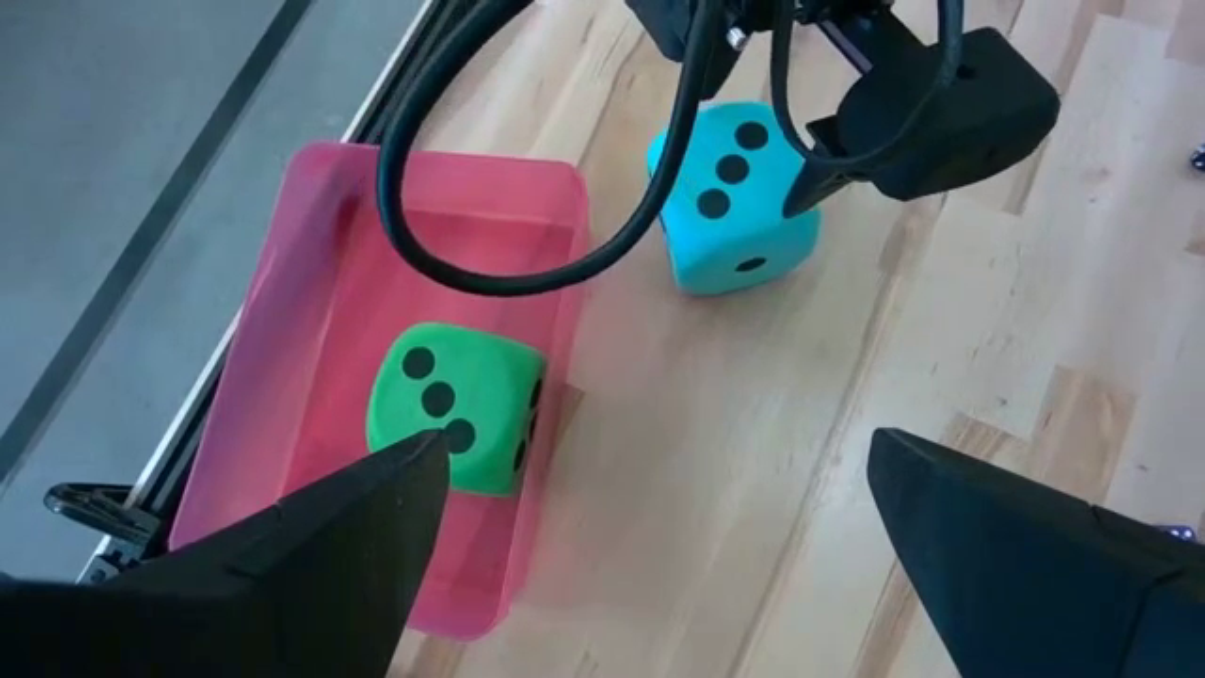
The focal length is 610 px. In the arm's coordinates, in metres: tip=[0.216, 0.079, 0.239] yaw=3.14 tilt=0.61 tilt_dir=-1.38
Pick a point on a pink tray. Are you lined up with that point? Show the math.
Pink tray: at (309, 379)
Where the gripper would land if it went straight down: (687, 485)
Offset right in the picture ≈ -0.245 m
Offset up in the picture ≈ 0.071 m
Picture right, in the arm's axes = (cos(yaw), sin(yaw)) = (cos(3.14), sin(3.14)) = (-1.000, 0.002)
Picture up, in the arm's axes = (-sin(yaw), cos(yaw)) = (-0.002, -1.000)
Move = offset right × picture right + offset up × picture up = -0.245 × (-1.000, 0.002) + 0.071 × (-0.002, -1.000) = (0.245, -0.071) m
Target = tip + move = (0.216, 0.079) + (0.245, -0.071) = (0.461, 0.008) m
Distance to move = √(0.245² + (-0.071)²) = 0.255 m
Lined up (within 0.02 m)? 0.255 ≥ 0.02, so no
